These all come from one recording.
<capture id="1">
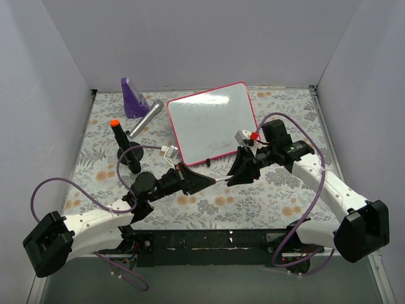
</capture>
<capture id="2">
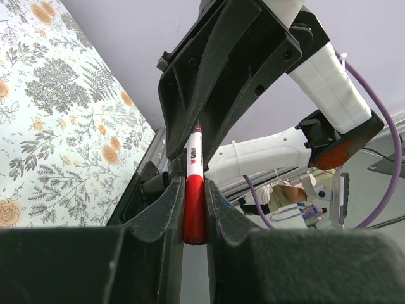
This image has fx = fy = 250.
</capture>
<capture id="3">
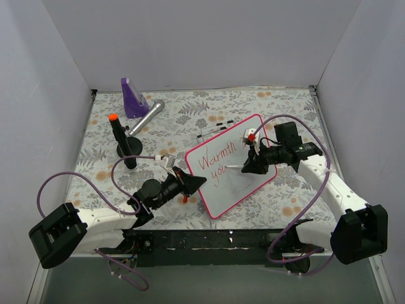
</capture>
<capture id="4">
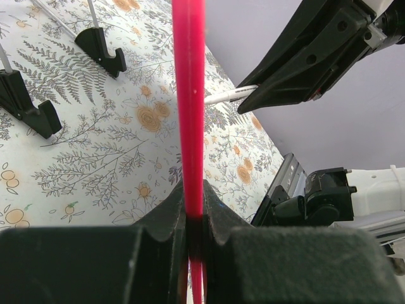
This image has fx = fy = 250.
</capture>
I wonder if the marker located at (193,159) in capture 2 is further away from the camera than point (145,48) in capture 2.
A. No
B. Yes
A.
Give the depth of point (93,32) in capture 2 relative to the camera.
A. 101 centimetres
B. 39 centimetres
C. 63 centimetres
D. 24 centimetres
C.
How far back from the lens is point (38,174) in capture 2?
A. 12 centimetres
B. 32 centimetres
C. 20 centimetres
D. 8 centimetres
B.
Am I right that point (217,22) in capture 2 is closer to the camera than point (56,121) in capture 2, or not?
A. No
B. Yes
B.
